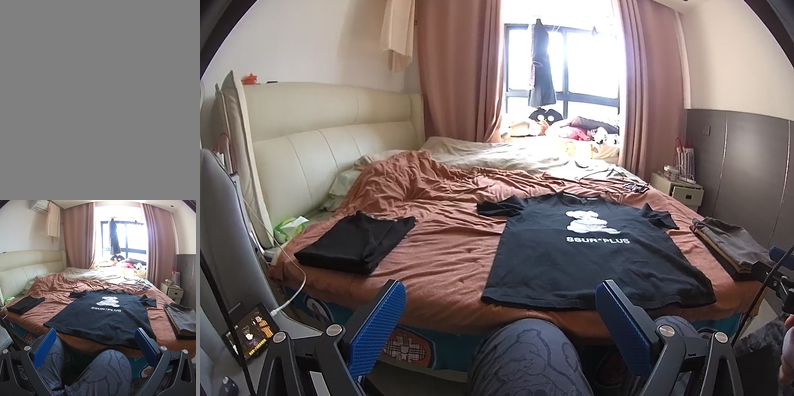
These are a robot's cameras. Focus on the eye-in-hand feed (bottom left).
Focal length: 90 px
The z-distance from the camera to the folded black garment at (26,305) is 0.69 m.
The real-world distance between the folded black garment at (26,305) and pixel (155,251) is approximately 2.41 m.
Of the black T-shirt at (103,317) and the white nightstand at (171,290), the lower depth value goes to the black T-shirt.
